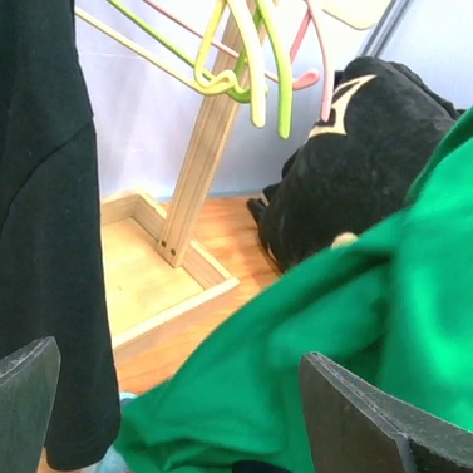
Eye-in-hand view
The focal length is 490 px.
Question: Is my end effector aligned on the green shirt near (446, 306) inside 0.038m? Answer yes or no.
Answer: no

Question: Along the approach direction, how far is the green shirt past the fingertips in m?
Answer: 0.024m

